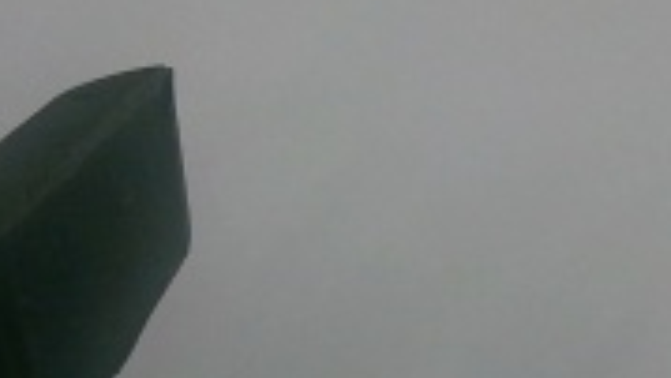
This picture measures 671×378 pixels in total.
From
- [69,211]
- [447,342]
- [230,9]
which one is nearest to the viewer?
[69,211]

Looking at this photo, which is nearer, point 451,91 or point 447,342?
point 447,342

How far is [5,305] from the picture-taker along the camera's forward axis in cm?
7.0

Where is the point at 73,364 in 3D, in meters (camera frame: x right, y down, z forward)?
(-0.023, 0.016, 0.078)

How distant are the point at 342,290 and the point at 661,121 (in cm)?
10.8

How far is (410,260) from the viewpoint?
20.4cm

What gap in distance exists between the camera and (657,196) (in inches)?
8.38

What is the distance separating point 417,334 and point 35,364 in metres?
0.128

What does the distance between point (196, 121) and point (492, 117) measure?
0.084m

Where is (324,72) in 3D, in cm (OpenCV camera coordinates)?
(-0.3, -3.5, 24.6)

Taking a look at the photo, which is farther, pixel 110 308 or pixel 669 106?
pixel 669 106

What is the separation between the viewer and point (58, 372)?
0.249ft

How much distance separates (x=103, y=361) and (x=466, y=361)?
0.118m

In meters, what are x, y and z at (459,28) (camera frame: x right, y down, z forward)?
(0.040, -0.052, 0.257)

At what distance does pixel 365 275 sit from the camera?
20.2cm

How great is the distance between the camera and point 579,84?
0.241 metres

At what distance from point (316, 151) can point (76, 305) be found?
15.1cm

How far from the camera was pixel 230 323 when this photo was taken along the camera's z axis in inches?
7.70

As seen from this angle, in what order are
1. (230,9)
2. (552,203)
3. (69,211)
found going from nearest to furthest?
(69,211) → (552,203) → (230,9)

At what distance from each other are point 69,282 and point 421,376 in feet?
0.396

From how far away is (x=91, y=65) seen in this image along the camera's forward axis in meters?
0.250

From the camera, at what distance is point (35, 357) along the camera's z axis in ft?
0.238

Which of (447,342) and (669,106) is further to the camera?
(669,106)
